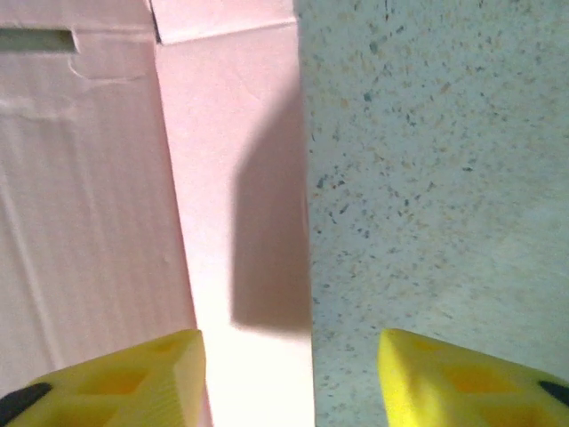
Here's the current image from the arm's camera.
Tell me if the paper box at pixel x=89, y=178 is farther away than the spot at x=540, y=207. no
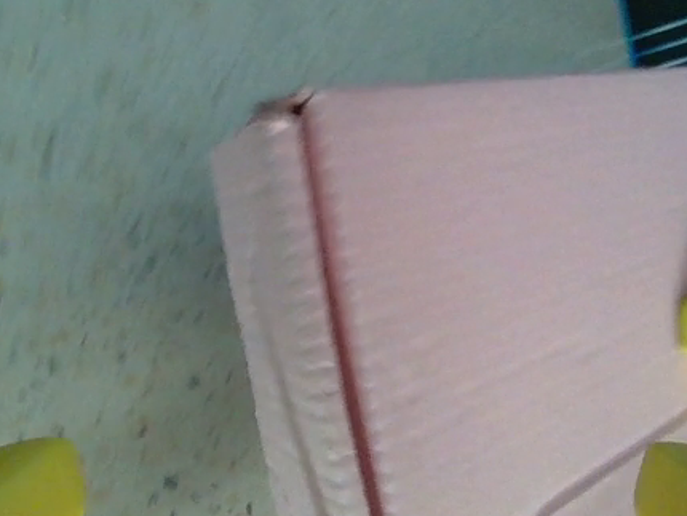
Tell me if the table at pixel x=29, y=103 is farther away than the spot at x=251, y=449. no
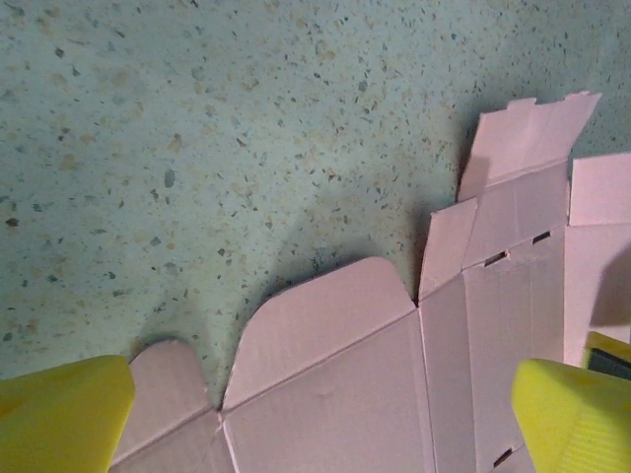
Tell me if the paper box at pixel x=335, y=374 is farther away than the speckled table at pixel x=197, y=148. yes
